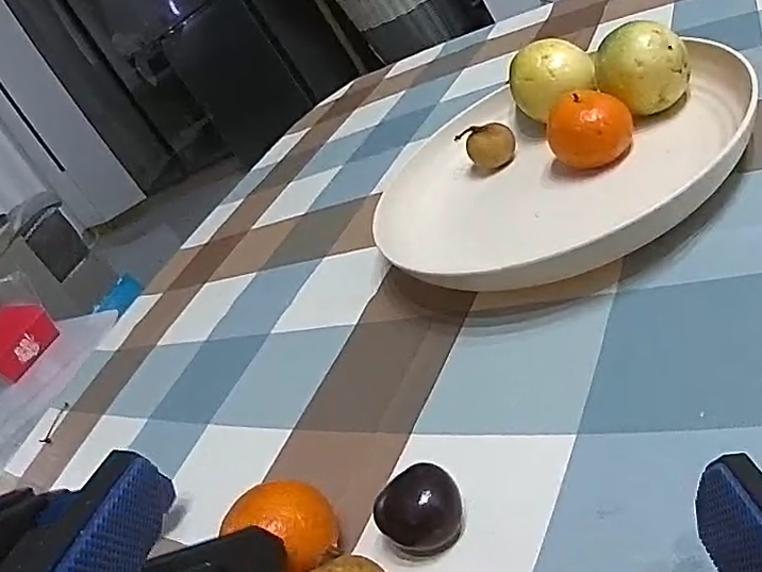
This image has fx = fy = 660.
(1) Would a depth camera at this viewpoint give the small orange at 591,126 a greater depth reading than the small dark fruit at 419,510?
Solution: Yes
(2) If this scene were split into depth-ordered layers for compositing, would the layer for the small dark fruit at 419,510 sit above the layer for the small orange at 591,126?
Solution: Yes
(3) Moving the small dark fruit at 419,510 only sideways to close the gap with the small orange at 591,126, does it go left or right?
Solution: Right
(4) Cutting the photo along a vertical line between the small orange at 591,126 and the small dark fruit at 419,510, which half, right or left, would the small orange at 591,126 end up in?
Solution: Right
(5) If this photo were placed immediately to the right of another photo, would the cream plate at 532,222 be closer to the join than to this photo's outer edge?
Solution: No
